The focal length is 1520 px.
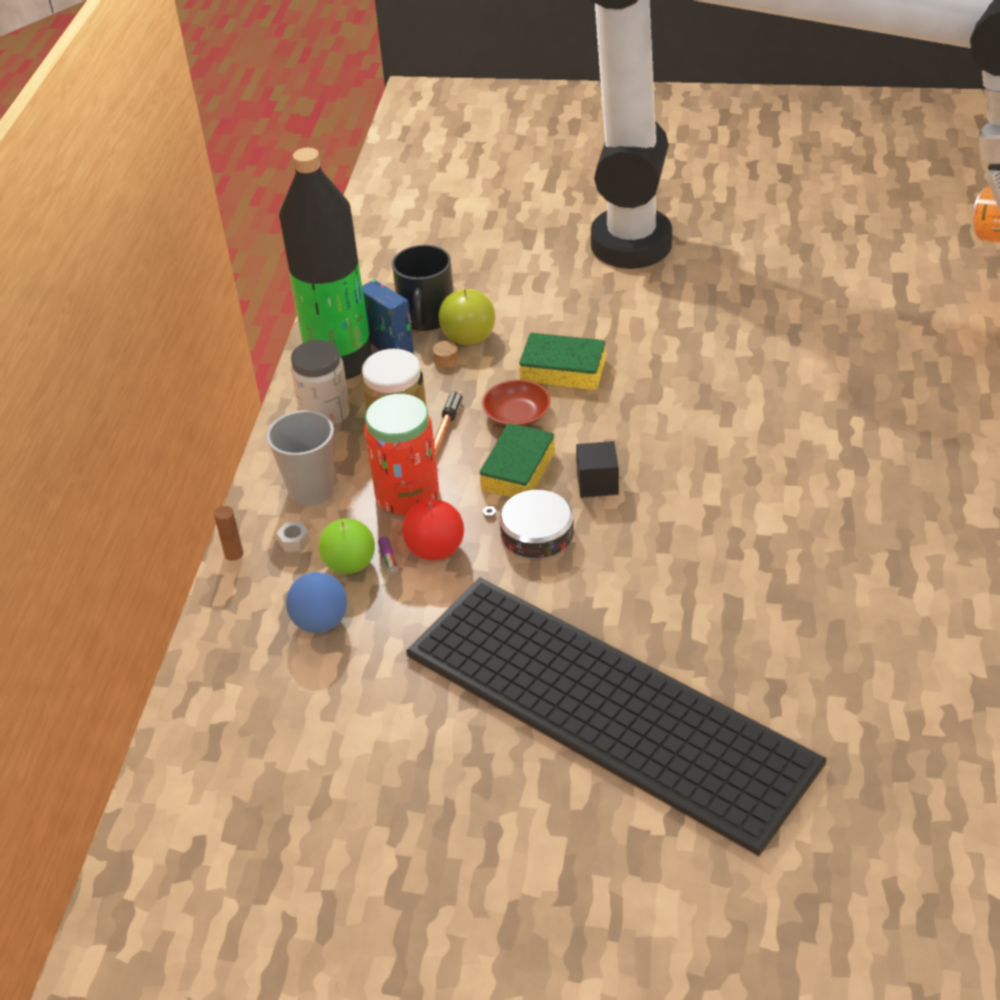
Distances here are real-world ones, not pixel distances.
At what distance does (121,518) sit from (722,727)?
49.44 inches

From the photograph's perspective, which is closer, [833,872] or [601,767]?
[833,872]

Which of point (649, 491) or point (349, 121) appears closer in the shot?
point (649, 491)

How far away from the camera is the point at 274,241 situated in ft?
11.905

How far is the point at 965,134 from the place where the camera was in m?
2.333

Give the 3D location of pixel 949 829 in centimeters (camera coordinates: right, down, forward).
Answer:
(42.8, 31.4, 144.9)

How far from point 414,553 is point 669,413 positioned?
396 mm

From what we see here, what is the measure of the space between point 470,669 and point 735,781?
30.2 cm

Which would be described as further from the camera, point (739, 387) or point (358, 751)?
point (739, 387)

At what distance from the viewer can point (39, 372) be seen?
2.124 meters

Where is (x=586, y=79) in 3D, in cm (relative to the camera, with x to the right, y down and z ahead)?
(14.3, -69.5, 251.4)

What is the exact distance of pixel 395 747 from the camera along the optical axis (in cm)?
155.4

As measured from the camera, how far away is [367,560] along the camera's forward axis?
5.615 ft

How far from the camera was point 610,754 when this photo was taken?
1.514 meters

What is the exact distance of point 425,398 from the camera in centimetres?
187.8

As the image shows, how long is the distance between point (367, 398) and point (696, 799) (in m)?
0.663

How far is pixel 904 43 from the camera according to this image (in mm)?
2392
